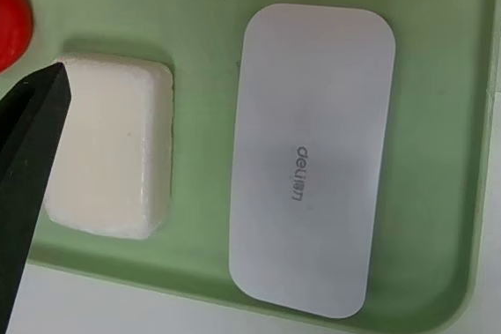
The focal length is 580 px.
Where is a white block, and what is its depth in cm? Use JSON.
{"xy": [109, 180], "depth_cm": 26.8}
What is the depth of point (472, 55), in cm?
23.4
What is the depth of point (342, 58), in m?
0.225
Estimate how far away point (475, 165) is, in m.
0.239
